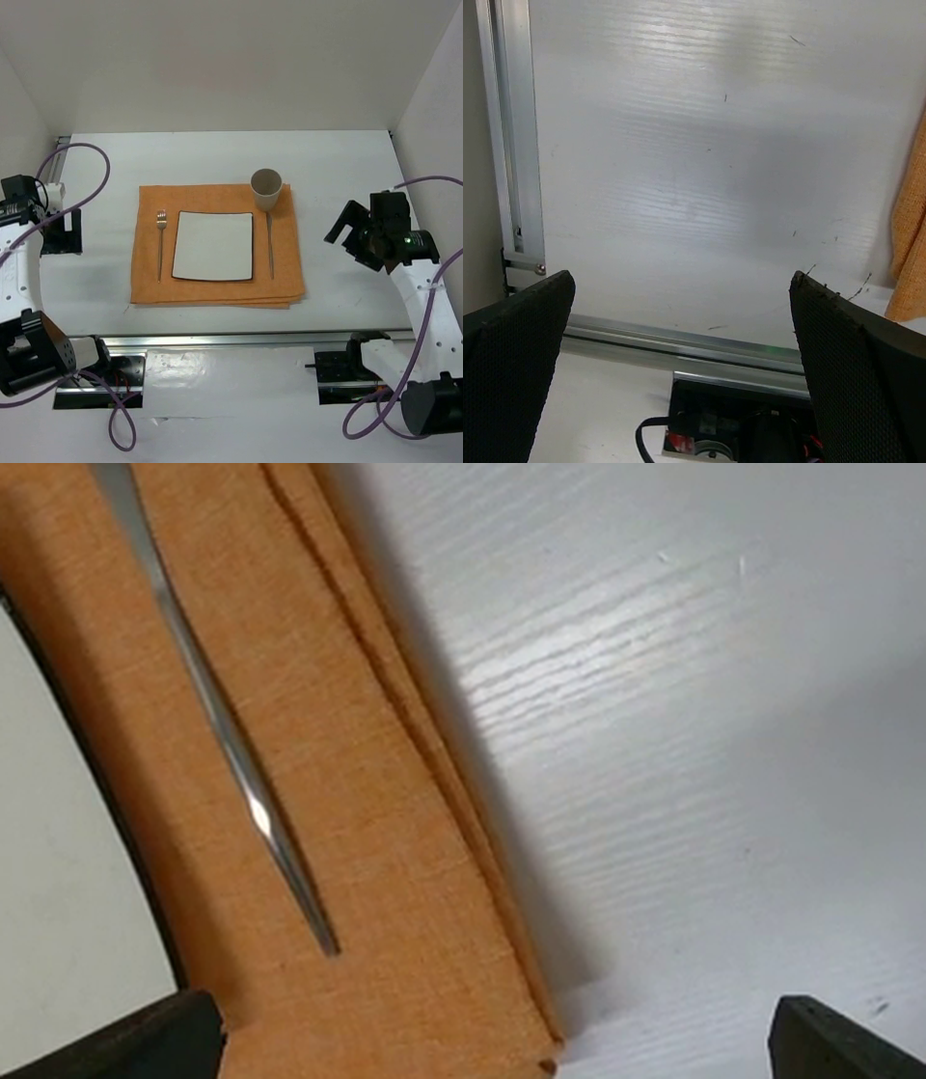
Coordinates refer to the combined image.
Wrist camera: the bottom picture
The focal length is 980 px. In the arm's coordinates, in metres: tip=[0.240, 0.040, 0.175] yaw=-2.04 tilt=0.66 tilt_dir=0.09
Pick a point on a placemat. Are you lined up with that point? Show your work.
Placemat: pixel (384, 921)
Going straight down, the gripper lands at: (722, 795)
Error right in the image: about -0.109 m
Error up in the image: about -0.050 m
Image right, in the arm's axes = (cos(yaw), sin(yaw)) = (cos(-2.04), sin(-2.04)) = (-0.452, -0.892)
Image up, in the arm's axes = (-sin(yaw), cos(yaw)) = (0.892, -0.452)
Move = error right * image right + error up * image up = -0.109 * (-0.452, -0.892) + (-0.050) * (0.892, -0.452) = (0.005, 0.120) m
New position = tip + move = (0.240, 0.040) + (0.005, 0.120) = (0.245, 0.160) m
Length of the move = sqrt(0.005^2 + 0.120^2) = 0.120 m
Lined up (within 0.02 m)? 0.120 >= 0.02, so no
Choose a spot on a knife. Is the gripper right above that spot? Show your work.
Knife: pixel (213, 699)
Going straight down, the gripper lands at: (722, 795)
Error right in the image: about -0.175 m
Error up in the image: about 0.022 m
Image right, in the arm's axes = (cos(yaw), sin(yaw)) = (cos(-2.04), sin(-2.04)) = (-0.452, -0.892)
Image up, in the arm's axes = (-sin(yaw), cos(yaw)) = (0.892, -0.452)
Move = error right * image right + error up * image up = -0.175 * (-0.452, -0.892) + 0.022 * (0.892, -0.452) = (0.099, 0.146) m
New position = tip + move = (0.240, 0.040) + (0.099, 0.146) = (0.339, 0.186) m
Length of the move = sqrt(0.099^2 + 0.146^2) = 0.176 m
Lined up (within 0.02 m)? 0.176 >= 0.02, so no
